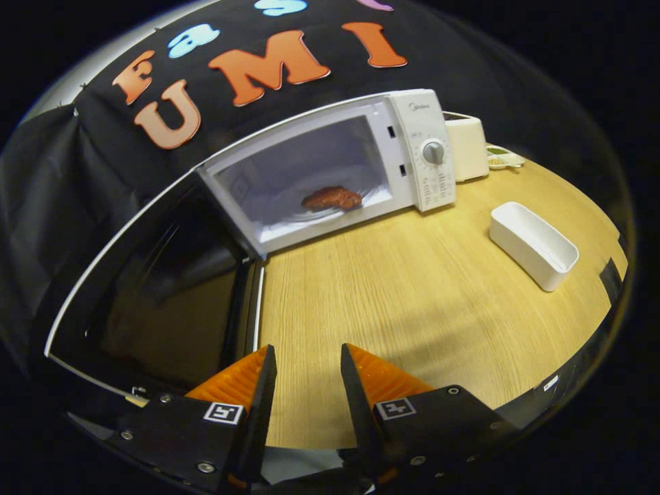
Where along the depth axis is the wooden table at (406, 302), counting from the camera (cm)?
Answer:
Approx. 27.0 cm
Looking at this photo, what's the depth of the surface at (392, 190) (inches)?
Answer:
Approx. 14.2 in
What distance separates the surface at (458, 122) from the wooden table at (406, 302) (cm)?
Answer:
Approx. 38.7 cm
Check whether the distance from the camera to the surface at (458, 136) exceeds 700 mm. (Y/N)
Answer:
N
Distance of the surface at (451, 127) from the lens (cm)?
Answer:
Approx. 31.8 cm
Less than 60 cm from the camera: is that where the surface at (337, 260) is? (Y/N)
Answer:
Y
